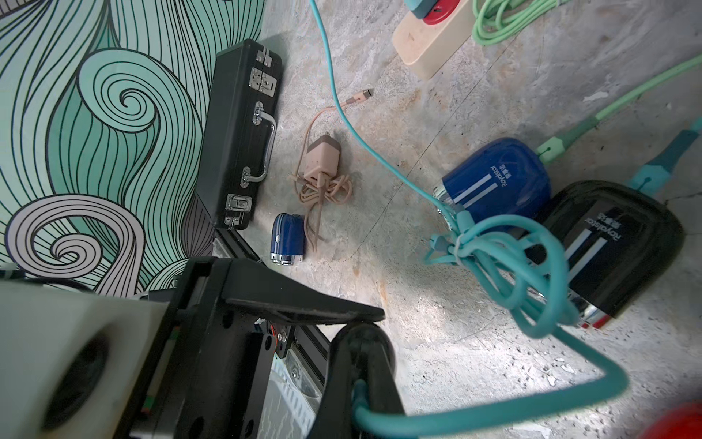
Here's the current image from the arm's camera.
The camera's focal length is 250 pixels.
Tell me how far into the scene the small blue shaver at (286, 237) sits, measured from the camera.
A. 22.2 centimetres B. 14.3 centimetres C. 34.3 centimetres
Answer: C.
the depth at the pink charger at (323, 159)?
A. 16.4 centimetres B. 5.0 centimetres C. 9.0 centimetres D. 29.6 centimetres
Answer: D.
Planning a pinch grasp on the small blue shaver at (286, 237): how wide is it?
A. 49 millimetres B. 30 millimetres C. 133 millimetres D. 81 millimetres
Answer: A.
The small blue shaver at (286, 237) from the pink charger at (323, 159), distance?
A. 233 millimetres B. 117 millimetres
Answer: B.
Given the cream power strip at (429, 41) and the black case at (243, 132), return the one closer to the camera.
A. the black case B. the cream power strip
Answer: B.
